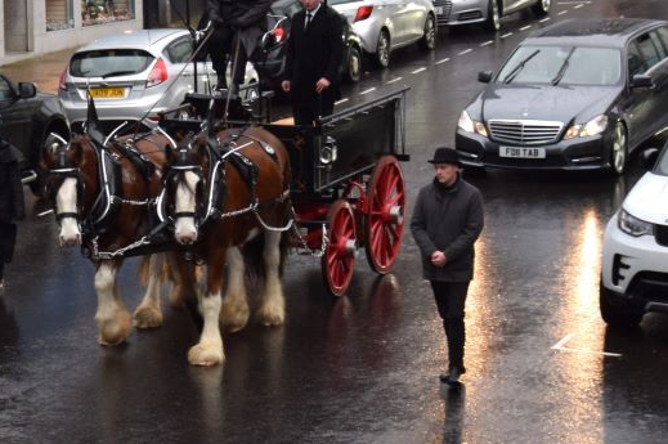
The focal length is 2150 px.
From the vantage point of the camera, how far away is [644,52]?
26.9 meters

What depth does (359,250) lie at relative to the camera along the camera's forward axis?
21556mm

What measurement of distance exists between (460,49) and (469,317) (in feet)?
66.4

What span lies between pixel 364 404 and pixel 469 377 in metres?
1.20

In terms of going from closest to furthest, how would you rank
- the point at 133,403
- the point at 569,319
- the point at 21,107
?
the point at 133,403 < the point at 569,319 < the point at 21,107

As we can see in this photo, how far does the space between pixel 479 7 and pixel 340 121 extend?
69.0ft

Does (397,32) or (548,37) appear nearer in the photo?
(548,37)

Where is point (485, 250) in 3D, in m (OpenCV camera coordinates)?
(1.50, 0.28, 21.29)

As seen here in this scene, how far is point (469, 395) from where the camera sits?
15.8 metres

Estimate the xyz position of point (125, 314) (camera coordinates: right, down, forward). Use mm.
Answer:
(-1671, 743, 17191)

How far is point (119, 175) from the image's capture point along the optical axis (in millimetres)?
16281

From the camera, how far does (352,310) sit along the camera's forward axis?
18.7 metres

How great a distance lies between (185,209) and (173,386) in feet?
4.37

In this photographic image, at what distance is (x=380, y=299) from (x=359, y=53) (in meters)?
16.1

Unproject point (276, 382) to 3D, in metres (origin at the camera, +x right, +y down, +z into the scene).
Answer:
(-0.43, 1.20, 16.09)

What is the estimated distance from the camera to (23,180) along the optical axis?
24.7m

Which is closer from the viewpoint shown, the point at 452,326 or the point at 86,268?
the point at 452,326

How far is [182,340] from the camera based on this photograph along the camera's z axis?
1757 cm

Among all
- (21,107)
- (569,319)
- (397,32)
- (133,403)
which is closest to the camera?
(133,403)

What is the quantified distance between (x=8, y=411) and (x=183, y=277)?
2.67 metres

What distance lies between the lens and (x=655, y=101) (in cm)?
2668

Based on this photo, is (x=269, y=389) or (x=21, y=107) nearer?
(x=269, y=389)

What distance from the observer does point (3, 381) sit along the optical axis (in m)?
16.2
